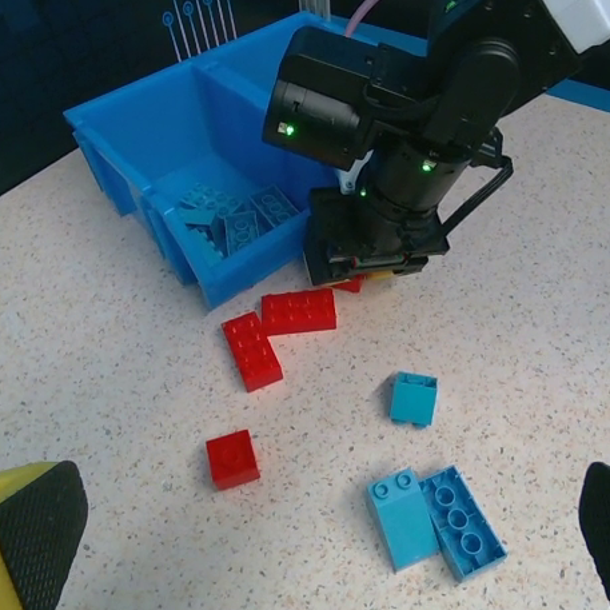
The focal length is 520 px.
How far is it, along the gripper's heading, from the fingertips to the light blue lego at pixel (397, 502) (cm)? A rough figure will do. Digits only.
17

Find the gripper displacement, left-right and up-down in the camera view, that aligns it with the light blue lego at pixel (397, 502). [cm] A rough figure will do. Digits only. Count left and up as positive.
[-4, -19]

